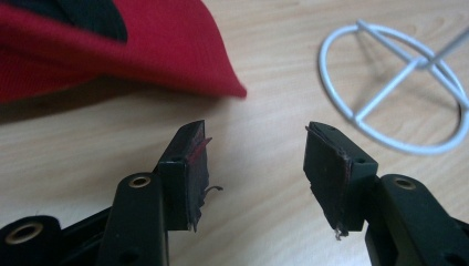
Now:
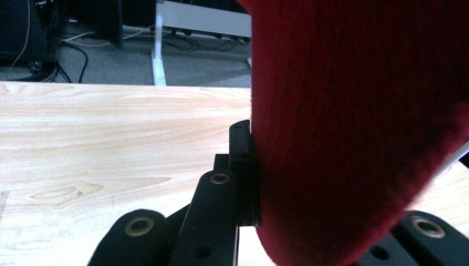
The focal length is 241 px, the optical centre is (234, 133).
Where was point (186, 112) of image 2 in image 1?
out of view
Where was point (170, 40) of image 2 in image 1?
out of view
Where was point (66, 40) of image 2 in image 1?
out of view
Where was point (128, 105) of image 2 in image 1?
out of view
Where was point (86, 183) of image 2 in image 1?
out of view
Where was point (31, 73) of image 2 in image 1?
out of view
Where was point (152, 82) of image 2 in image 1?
out of view
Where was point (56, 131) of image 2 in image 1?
out of view
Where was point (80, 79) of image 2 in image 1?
out of view
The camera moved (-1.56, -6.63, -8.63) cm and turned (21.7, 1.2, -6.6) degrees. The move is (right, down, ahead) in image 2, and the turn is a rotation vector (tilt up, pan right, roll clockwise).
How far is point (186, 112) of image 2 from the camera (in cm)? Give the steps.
Match in image 1: out of view, so can't triangulate
Depth ≈ 38.0 cm
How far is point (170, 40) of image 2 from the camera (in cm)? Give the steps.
Match in image 1: out of view, so can't triangulate
Depth ≈ 184.2 cm
